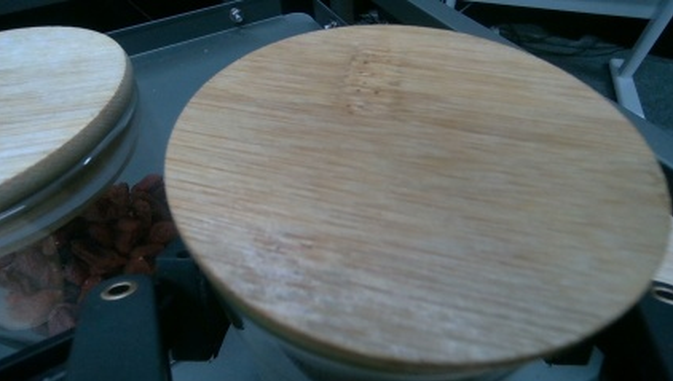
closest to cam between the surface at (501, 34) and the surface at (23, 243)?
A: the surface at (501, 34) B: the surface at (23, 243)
B: the surface at (23, 243)
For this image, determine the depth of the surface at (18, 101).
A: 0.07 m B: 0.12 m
A: 0.07 m
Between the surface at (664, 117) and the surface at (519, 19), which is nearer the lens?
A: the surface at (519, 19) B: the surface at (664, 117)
B: the surface at (664, 117)
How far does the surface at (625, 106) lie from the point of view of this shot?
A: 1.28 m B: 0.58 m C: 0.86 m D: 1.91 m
A: 1.28 m
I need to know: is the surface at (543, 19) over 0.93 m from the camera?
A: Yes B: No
A: Yes
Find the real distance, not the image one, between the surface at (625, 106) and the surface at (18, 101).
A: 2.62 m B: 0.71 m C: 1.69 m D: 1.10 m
C: 1.69 m
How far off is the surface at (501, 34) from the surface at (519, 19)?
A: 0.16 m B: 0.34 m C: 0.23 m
A: 0.16 m
